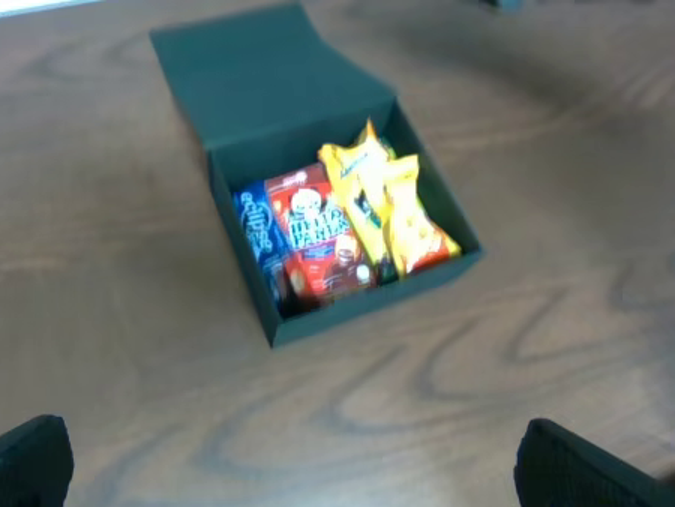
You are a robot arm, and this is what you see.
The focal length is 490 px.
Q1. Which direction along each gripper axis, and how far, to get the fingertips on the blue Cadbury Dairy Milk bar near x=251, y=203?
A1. 0.037 m to the left, 0.072 m down and 0.365 m forward

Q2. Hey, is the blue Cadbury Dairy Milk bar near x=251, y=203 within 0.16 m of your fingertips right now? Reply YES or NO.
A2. NO

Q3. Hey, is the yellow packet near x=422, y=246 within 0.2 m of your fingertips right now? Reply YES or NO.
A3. NO

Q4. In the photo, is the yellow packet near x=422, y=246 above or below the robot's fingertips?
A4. above

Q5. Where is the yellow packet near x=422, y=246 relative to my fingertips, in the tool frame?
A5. 0.120 m to the right, 0.105 m down and 0.339 m forward

